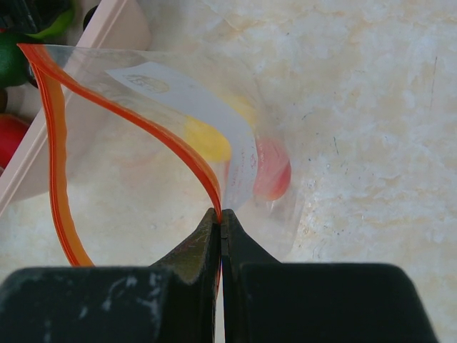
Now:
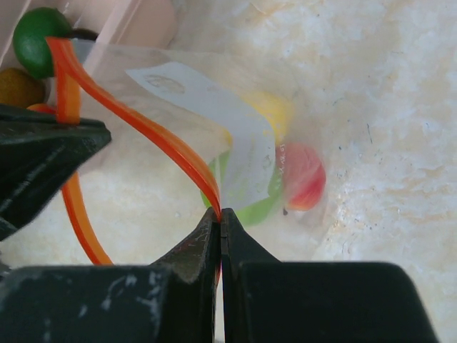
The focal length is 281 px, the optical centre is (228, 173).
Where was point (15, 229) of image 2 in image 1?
moved
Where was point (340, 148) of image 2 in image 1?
[309, 159]
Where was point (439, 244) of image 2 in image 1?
[397, 246]
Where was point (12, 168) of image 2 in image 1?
moved
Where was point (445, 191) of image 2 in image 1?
[402, 198]
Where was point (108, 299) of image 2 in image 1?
on the gripper
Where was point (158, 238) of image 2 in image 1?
[133, 250]
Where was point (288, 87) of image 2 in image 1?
[261, 101]
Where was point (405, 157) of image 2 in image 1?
[367, 168]
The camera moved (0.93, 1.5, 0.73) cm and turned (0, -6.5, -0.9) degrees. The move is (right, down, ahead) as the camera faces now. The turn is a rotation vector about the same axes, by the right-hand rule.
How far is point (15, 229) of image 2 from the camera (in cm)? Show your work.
Match in image 1: it moved, so can't triangulate
Depth by eye ≈ 14.8 cm
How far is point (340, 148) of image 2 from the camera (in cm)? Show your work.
Match in image 1: (309, 159)
Lens distortion: small
Without the rotation = (309, 159) rotated by (0, 6.5, 0.9) degrees = (345, 160)
Disparity in y = 160 - 148 = 12 px
Pixels from centre = 160 - 173 = -13 px
Depth = (focal length × move down - pixels from centre × move ahead) / disparity = (281 × 1.5 - (-13) × 0.73) / 12 = (421.5 - (-9.49)) / 12 = 430.99 / 12 = 35.9 cm
